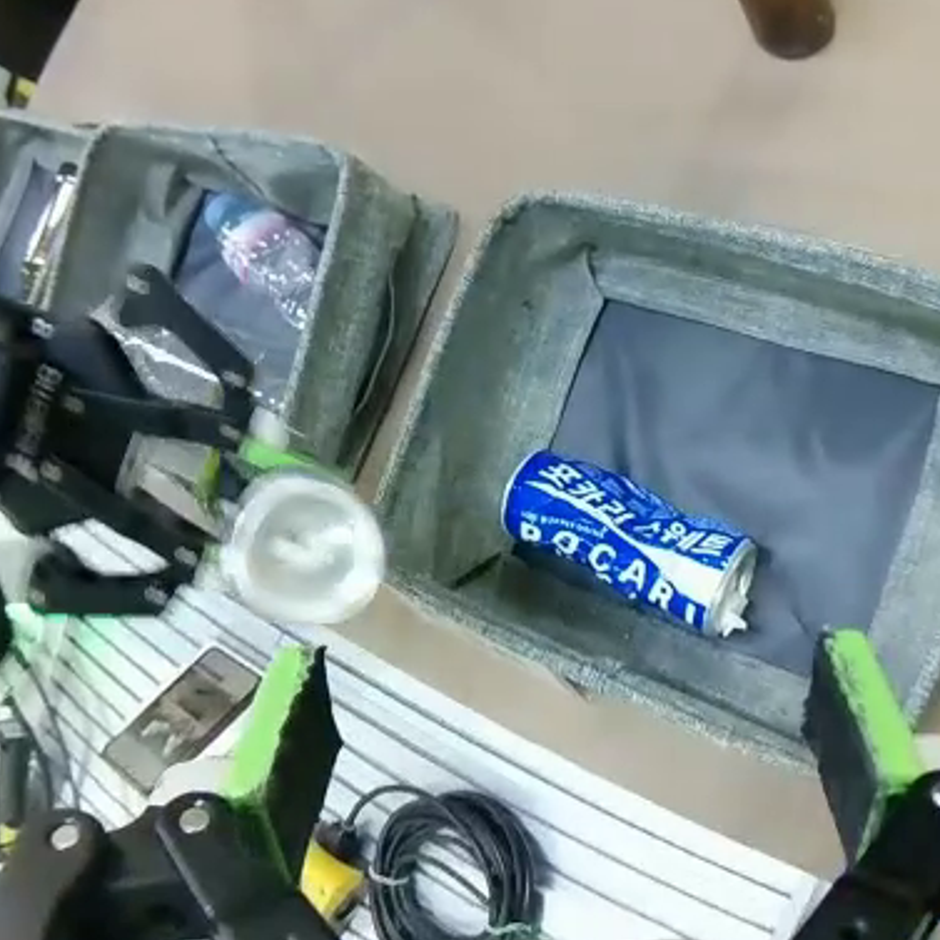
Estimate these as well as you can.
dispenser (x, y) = no dispenser in view
range to the basket at pixel (741,258) = 43cm
